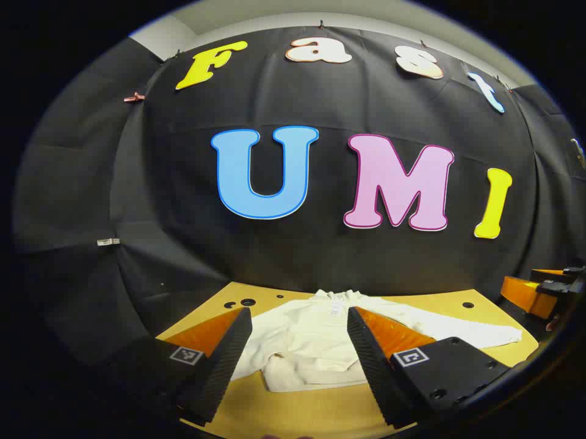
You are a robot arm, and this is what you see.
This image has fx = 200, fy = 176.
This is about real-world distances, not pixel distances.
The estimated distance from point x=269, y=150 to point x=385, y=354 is 0.578 meters.
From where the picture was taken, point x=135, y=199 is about 0.591 meters away.
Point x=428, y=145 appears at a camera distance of 0.437 meters.
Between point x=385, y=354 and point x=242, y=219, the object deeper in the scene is point x=242, y=219.
